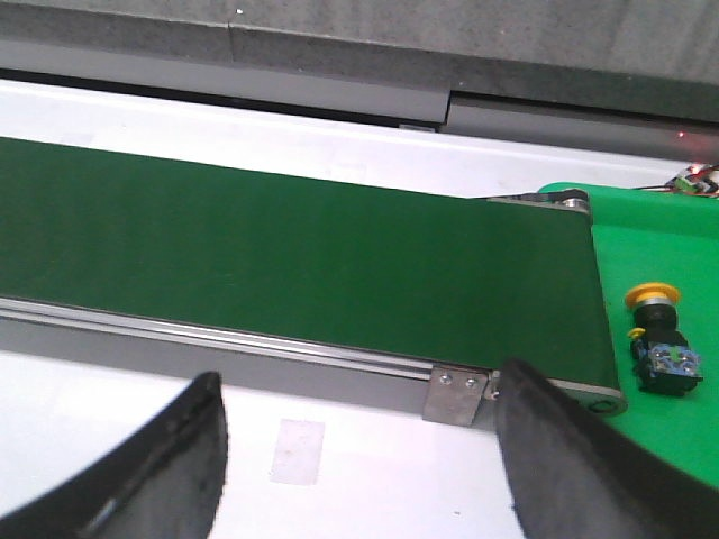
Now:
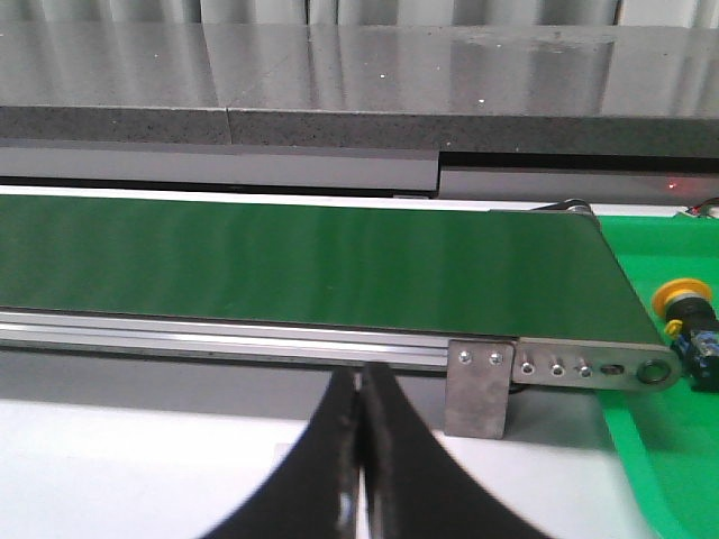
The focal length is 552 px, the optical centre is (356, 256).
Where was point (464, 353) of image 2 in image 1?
[445, 376]
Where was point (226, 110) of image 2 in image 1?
[227, 26]
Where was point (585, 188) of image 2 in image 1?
[595, 134]
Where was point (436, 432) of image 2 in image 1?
[414, 417]
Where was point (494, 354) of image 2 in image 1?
[471, 380]
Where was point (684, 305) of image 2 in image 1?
[651, 311]
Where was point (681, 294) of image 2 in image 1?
[652, 297]
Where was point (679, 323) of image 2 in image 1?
[641, 331]
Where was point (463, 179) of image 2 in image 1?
[473, 114]
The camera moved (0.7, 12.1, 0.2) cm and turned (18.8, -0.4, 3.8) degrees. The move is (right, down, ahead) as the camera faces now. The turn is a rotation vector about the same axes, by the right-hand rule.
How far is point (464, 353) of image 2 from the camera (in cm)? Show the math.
In image 1: (445, 376)
Lens distortion: small
Without the rotation = (445, 376) rotated by (-18.8, 0.4, -3.8) degrees = (477, 581)
Shift in y = 581 - 353 = 228 px
Pixels from centre = 581 - 256 = 325 px
Depth = (focal length * move down - pixels from centre * move ahead) / shift = (552 * 12.1 - 325 * 0.2) / 228 = (6679.2 - 65) / 228 = 6614.2 / 228 = 29.0 cm
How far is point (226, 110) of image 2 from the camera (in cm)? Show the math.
In image 1: (227, 26)
Lens distortion: small
Without the rotation = (227, 26) rotated by (-18.8, 0.4, -3.8) degrees = (232, 227)
Shift in y = 227 - 110 = 117 px
Pixels from centre = 227 - 256 = -29 px
Depth = (focal length * move down - pixels from centre * move ahead) / shift = (552 * 12.1 - (-29) * 0.2) / 117 = (6679.2 - (-5.8)) / 117 = 6685 / 117 = 57.1 cm
